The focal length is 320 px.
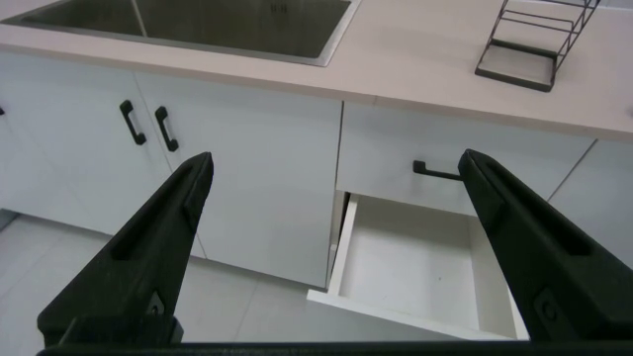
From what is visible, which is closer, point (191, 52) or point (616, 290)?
point (616, 290)

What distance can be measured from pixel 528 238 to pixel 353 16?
81.3cm

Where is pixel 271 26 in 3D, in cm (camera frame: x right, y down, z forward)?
(-12.1, -45.0, 92.5)

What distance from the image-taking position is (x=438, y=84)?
0.526 m

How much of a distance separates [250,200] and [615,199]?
692 mm

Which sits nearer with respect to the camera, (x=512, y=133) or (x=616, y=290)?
(x=616, y=290)

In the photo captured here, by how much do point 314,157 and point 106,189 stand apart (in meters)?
0.632

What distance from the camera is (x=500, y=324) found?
1.937ft

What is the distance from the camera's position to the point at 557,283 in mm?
79

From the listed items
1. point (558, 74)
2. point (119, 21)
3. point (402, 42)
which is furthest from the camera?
point (119, 21)

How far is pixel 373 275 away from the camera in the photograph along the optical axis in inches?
29.07

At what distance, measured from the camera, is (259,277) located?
108.0 cm

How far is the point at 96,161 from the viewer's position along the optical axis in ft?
2.682

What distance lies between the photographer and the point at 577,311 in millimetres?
73

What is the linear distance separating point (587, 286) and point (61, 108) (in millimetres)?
915

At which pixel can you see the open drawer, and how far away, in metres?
(425, 267), 0.752 metres

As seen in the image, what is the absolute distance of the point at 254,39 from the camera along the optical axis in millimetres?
955

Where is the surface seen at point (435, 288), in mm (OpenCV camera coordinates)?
(271, 232, 720)
